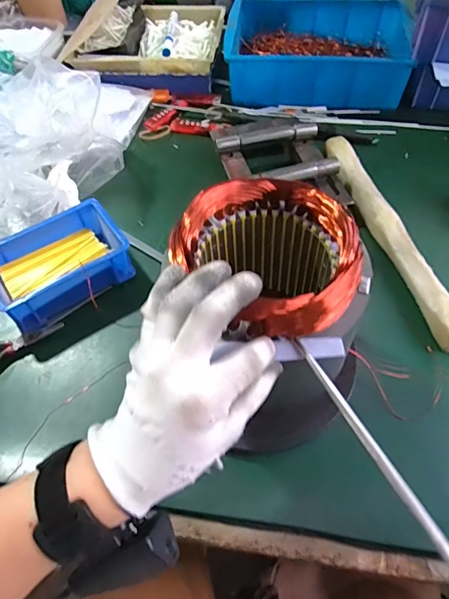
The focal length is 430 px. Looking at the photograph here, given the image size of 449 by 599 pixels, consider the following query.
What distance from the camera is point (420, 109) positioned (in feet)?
2.246

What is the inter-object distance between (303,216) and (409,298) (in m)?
0.202

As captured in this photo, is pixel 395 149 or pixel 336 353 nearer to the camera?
pixel 336 353

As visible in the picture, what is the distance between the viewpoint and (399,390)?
42.4cm

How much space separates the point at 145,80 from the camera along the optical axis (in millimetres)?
706

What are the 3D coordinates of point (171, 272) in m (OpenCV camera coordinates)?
(-0.035, -0.018, 0.280)

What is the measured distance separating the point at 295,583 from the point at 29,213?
0.801 m

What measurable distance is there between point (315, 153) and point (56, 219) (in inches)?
13.94

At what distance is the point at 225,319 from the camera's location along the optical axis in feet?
0.807

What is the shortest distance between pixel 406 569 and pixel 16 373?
39.2cm

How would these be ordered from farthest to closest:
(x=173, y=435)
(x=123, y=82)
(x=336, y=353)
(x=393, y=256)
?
(x=123, y=82)
(x=393, y=256)
(x=336, y=353)
(x=173, y=435)

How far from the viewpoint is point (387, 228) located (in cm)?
50.6

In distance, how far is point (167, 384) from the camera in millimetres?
236

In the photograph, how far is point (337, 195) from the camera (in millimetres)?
534

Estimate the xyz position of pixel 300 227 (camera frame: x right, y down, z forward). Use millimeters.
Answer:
(63, -59, 352)

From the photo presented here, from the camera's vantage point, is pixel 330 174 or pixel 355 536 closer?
pixel 355 536

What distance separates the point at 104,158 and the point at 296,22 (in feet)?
1.507

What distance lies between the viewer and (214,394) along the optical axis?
23.4 cm

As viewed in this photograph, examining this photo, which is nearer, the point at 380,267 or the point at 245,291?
the point at 245,291

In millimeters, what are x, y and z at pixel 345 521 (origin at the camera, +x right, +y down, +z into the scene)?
(100, 182, 364)

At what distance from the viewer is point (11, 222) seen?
22.27 inches

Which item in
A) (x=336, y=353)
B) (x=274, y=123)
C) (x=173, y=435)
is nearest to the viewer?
(x=173, y=435)

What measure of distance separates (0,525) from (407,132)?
0.692m
